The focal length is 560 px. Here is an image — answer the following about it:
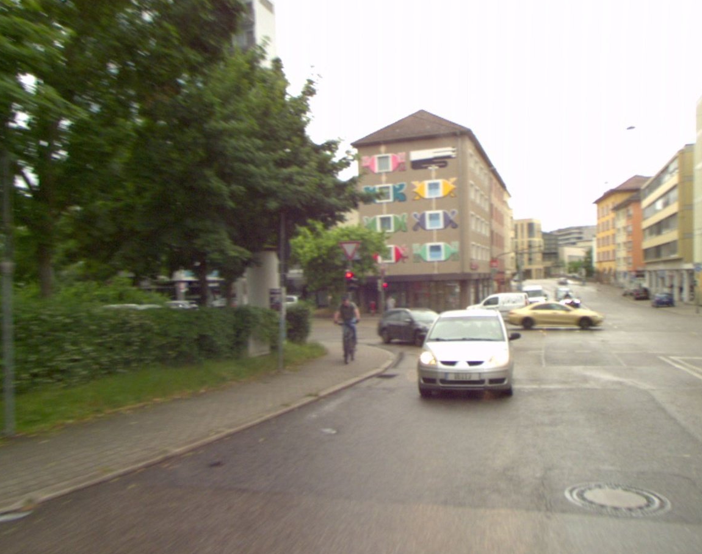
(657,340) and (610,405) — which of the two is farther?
(657,340)

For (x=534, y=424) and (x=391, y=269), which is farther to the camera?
(x=391, y=269)

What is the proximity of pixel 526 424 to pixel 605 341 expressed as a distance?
50.6 feet

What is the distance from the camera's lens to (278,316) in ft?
50.4

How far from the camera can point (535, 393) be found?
10387mm

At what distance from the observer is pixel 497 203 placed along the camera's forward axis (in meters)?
70.2

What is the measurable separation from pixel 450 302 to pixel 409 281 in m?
5.36

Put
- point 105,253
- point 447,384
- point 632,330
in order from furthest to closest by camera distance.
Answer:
point 632,330 > point 105,253 > point 447,384

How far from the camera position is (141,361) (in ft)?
36.6

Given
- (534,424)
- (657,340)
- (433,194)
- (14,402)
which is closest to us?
(534,424)

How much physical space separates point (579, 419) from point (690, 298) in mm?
59417

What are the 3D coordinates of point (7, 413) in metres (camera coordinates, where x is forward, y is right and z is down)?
(7.52, -4.61, 1.86)

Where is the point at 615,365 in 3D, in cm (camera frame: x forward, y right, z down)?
(1424, 696, 233)

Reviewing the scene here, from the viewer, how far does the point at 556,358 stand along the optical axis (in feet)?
52.9

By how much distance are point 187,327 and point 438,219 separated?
39.5 metres

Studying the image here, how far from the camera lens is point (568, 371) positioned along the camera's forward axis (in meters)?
13.3

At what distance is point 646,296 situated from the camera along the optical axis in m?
69.7

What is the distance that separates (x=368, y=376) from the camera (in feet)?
44.4

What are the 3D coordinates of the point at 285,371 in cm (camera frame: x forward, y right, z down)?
(1393, -164, 240)

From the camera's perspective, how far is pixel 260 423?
27.0 feet

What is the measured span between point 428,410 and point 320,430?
209cm

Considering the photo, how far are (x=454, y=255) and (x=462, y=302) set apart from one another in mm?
4183

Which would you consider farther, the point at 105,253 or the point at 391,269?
the point at 391,269
